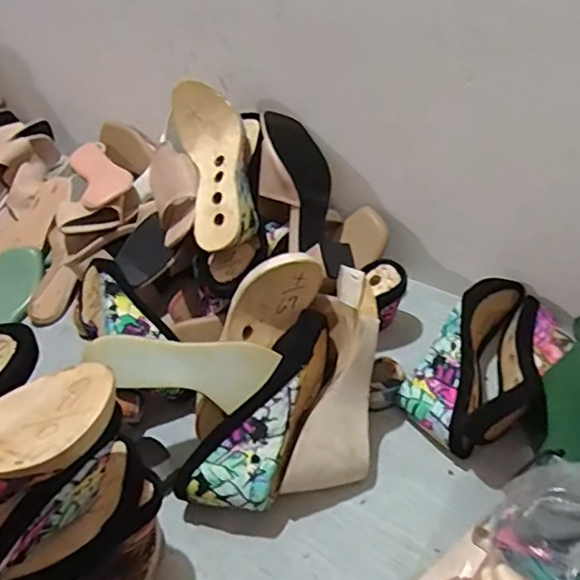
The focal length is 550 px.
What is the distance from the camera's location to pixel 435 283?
75.4 cm

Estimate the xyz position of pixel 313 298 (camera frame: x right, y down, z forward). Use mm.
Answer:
(27, 10, 641)

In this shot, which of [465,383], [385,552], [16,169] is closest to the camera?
[385,552]

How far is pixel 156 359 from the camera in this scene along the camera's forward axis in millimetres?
526

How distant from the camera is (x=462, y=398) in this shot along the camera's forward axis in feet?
1.892

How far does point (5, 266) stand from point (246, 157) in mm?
408

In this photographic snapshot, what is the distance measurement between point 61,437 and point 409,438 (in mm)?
368

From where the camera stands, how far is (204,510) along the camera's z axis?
569 mm

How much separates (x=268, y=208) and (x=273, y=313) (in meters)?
0.151

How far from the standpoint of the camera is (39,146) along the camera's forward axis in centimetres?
99.4

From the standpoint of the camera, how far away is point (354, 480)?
56.9 centimetres

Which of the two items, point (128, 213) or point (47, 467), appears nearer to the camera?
point (47, 467)

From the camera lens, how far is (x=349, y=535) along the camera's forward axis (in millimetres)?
540

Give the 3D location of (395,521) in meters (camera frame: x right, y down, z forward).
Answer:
(0.104, 0.228, 0.545)

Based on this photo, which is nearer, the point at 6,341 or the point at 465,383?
the point at 6,341

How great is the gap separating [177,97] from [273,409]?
1.325ft

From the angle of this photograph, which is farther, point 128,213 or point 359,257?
point 128,213

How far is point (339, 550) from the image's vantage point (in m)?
0.531

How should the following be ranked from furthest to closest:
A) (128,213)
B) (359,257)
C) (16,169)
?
(16,169), (128,213), (359,257)

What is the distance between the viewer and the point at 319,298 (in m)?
0.646

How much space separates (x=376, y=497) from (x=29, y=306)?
538 mm

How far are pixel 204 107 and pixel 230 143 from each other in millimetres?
62

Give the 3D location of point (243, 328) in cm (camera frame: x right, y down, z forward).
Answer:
(-5.2, 4.3, 62.3)
